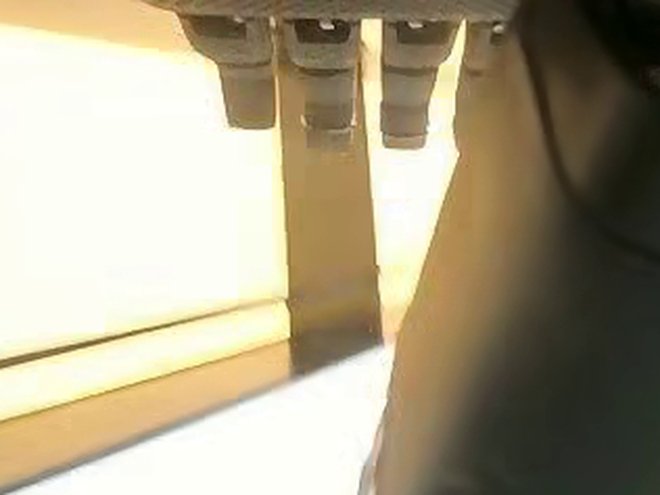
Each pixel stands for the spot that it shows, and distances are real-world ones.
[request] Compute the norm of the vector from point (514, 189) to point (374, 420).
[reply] 39.2 cm
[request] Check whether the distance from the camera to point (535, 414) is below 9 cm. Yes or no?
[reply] Yes
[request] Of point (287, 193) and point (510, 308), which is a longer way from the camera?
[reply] Point (287, 193)
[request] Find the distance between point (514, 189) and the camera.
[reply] 6.0 cm
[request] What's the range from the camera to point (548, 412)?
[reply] 6.4 cm
